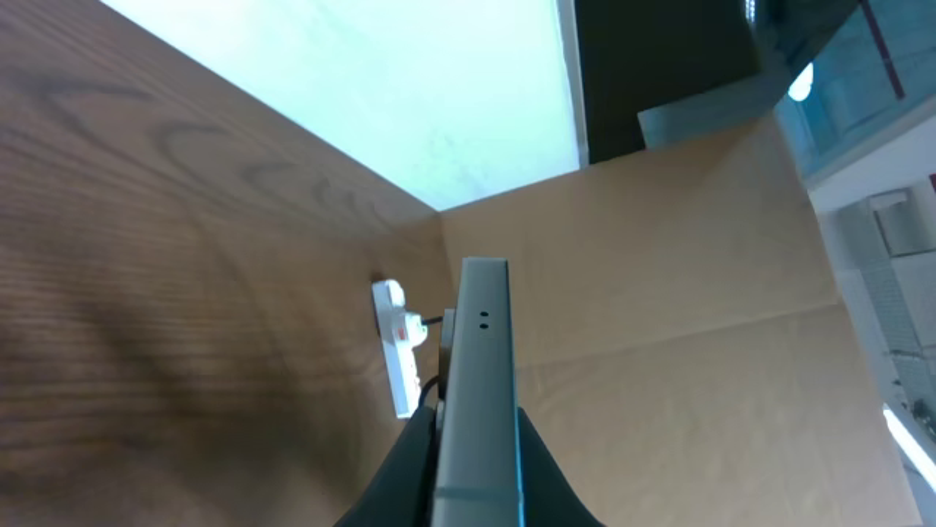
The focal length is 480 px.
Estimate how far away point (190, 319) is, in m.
0.390
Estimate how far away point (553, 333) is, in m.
1.042
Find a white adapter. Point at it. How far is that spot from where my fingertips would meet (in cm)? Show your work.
Where the fingertips would meet: pixel (466, 432), depth ≈ 9.5 cm
White adapter: pixel (404, 334), depth ≈ 69.4 cm
Ahead = object depth − fingertip depth = 69.4 − 9.5 = 59.9 cm
Right of the fingertips ≈ -9.7 cm
Down from the fingertips ≈ 6.9 cm
Distance = √(ahead² + right² + down²) = √(59.9² + (-9.7)² + 6.9²) = 61.1 cm
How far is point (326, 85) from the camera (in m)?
0.568
